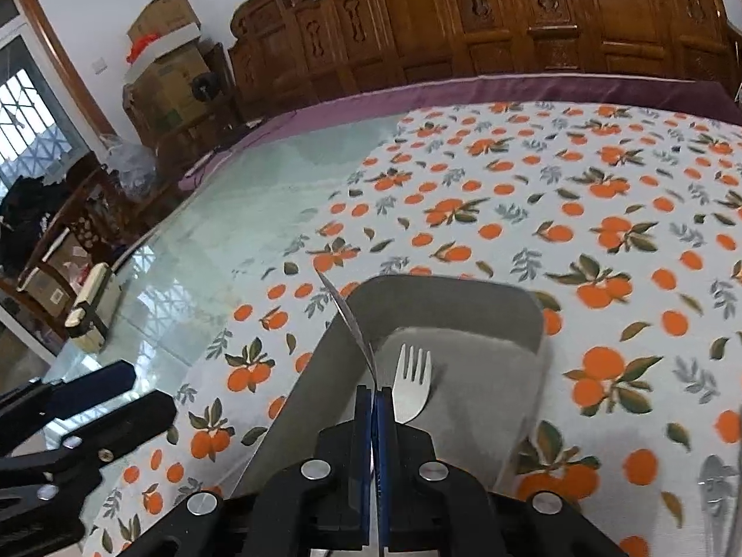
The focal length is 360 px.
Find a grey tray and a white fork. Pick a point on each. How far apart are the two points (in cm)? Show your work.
Grey tray: pixel (446, 280), depth ≈ 21.0 cm
White fork: pixel (412, 380), depth ≈ 22.0 cm
Offset across the image ≈ 6.4 cm
Depth offset = 22.0 − 21.0 = 1.0 cm
Distance = √(offset across the image² + depth offset²) = √(6.4² + 1.0²) = 6.5 cm
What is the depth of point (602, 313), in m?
0.210
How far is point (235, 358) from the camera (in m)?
0.318
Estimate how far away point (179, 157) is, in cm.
144.9
